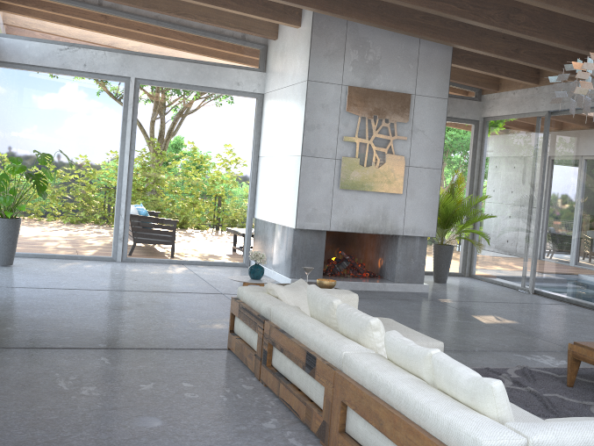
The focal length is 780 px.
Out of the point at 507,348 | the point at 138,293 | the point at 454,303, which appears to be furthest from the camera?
the point at 454,303

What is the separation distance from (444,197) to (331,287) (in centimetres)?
680

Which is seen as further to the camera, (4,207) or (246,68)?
(246,68)

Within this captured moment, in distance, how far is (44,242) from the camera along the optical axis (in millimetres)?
11197

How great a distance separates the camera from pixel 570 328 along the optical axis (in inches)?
336

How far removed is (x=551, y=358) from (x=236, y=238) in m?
6.20

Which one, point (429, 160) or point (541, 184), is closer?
point (429, 160)

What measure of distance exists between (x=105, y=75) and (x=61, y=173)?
1.53 metres

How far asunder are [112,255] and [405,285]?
427 cm

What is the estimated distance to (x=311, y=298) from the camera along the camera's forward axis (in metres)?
5.04

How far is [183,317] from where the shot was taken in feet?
24.4

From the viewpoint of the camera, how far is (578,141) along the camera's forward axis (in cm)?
1084

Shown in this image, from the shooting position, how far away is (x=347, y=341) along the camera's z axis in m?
4.14

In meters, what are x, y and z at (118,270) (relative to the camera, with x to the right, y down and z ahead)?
(-2.36, 0.63, 10.45)

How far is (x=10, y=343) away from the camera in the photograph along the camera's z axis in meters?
5.84

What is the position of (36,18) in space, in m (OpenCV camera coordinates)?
(-3.62, -2.84, 10.94)

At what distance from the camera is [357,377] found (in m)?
3.77

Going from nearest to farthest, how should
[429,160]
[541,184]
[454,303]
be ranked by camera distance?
1. [454,303]
2. [429,160]
3. [541,184]

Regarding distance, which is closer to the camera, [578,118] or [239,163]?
[578,118]

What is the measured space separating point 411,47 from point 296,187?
8.07 ft

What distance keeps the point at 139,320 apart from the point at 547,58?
654 cm

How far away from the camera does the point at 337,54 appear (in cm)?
1006

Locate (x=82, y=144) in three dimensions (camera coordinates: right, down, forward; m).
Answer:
(-3.06, -1.12, 11.26)
